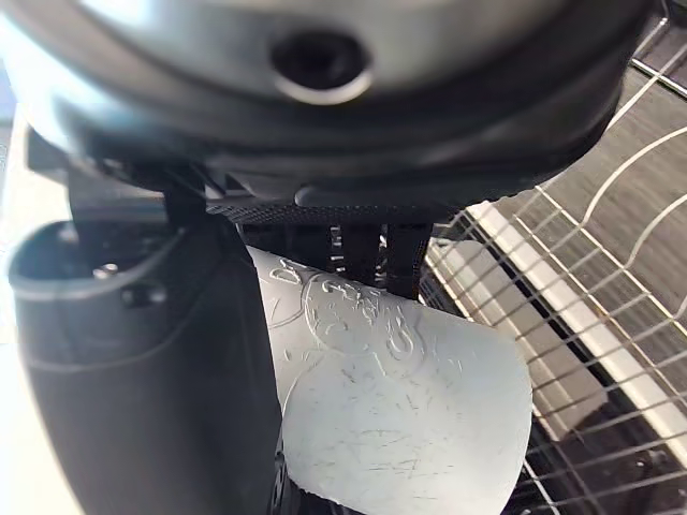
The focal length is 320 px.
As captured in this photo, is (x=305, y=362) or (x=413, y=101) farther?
(x=305, y=362)

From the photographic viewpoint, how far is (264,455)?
0.069 metres

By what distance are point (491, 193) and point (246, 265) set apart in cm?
5.1

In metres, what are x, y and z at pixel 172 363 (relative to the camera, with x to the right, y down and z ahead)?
(-0.028, 0.015, 0.053)

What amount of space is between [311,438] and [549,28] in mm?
95

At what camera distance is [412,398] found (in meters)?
0.095

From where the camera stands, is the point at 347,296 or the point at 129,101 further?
the point at 347,296

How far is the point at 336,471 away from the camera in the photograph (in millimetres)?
86

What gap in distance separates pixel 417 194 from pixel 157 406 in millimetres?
58

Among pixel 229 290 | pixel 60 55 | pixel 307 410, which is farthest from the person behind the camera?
pixel 307 410

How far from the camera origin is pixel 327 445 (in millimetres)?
87

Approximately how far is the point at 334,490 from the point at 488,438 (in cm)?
5.0

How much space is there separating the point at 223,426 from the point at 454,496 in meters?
0.071

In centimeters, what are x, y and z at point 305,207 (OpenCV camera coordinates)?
(-0.8, -1.3, 6.8)

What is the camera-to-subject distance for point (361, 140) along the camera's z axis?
5.0 cm

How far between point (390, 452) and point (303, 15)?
97mm

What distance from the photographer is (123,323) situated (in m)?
0.050

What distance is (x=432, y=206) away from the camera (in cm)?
6.7

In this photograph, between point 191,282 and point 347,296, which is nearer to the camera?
point 191,282

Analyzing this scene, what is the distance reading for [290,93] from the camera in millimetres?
44

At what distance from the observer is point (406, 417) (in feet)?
0.304

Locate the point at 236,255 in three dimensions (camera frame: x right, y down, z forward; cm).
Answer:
(-2.1, -0.3, 6.3)

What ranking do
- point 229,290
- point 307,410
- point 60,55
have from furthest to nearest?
1. point 307,410
2. point 229,290
3. point 60,55
